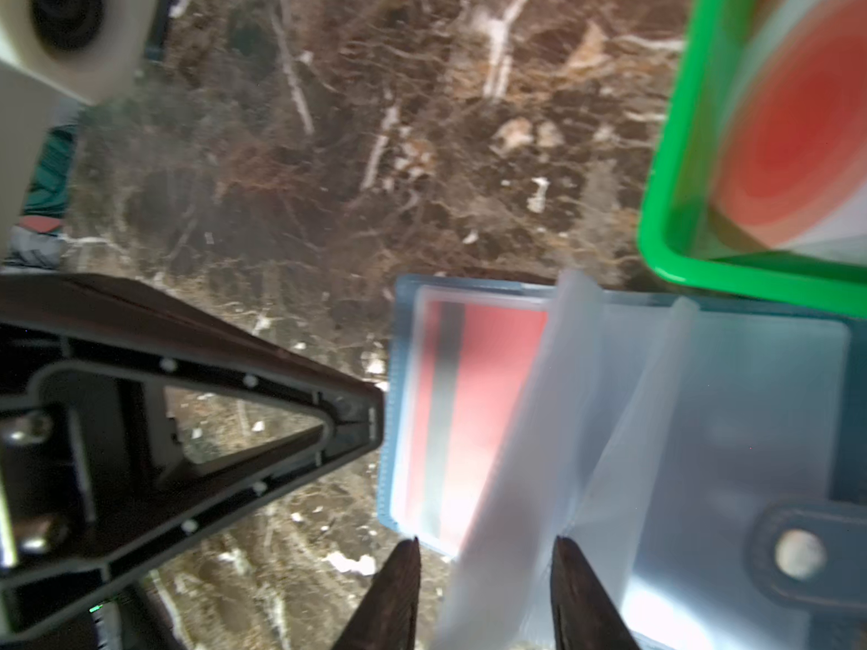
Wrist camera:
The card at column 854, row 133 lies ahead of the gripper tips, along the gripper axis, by 0.02m.
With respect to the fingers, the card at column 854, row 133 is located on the right.
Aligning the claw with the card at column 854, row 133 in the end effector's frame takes 0.07m right and 0.09m up.
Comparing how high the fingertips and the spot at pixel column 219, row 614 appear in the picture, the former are higher.
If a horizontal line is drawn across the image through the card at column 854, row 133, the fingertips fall below it.
